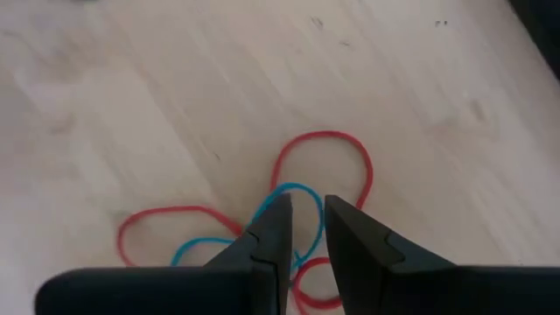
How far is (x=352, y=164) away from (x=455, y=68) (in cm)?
6.6

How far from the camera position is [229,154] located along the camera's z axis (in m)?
0.129

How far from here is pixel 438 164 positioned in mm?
131

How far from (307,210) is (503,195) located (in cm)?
9.2

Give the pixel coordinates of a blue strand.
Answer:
(312,192)

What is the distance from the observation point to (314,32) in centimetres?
13.0

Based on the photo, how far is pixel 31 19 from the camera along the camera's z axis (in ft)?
0.415

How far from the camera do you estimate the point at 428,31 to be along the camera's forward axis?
0.131m

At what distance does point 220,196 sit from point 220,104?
0.042m

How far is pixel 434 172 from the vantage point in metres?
0.131

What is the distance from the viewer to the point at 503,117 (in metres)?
0.132

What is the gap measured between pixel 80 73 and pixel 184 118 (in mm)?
51

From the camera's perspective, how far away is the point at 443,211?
0.131 m

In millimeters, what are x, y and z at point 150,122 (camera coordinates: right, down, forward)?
(-59, -17, 128)

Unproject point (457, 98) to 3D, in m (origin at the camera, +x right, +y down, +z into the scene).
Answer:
(0.082, -0.028, 0.131)
